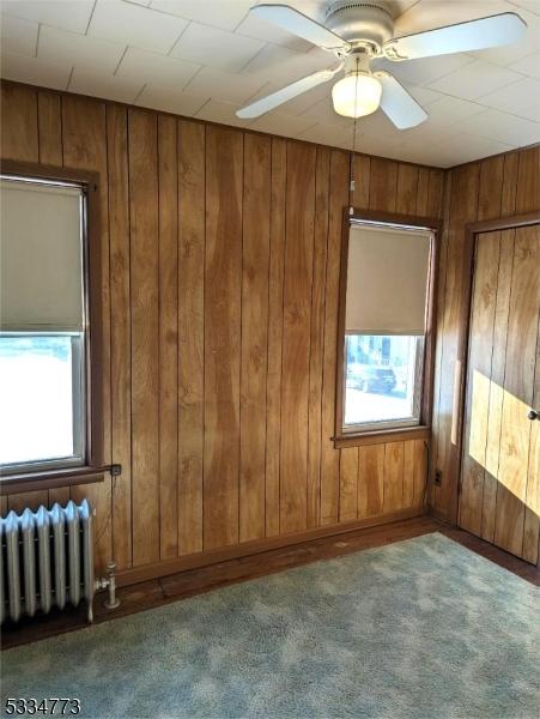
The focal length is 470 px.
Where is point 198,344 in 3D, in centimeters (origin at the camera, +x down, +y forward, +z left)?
(-9, 277, 42)

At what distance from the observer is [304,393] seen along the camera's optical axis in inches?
123

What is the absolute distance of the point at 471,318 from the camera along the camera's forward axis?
338 centimetres

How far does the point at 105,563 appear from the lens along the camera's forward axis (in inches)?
103

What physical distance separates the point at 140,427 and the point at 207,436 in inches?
16.0

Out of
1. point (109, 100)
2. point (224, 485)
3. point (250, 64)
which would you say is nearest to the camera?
point (250, 64)

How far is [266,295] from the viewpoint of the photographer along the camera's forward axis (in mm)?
2941

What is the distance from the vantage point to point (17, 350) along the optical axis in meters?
2.41

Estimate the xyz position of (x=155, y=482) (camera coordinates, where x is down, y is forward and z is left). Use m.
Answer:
(0.70, 2.71, 0.66)

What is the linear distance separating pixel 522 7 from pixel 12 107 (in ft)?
7.11

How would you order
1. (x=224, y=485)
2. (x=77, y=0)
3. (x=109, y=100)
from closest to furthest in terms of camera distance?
(x=77, y=0) → (x=109, y=100) → (x=224, y=485)

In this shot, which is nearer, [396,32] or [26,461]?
[396,32]

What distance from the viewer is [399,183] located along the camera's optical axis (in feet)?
11.0

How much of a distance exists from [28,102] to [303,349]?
78.0 inches

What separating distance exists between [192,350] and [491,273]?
2081mm

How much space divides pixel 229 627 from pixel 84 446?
1.19 m

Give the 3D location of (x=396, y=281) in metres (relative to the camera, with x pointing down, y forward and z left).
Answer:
(-0.57, 3.43, -0.92)

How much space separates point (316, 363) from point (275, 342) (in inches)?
13.4

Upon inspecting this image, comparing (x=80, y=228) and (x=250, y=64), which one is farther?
(x=80, y=228)

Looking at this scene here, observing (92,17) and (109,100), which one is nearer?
(92,17)

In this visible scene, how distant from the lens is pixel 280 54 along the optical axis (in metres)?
1.93

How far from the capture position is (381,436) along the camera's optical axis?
3.45 m

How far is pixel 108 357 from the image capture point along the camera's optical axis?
254cm
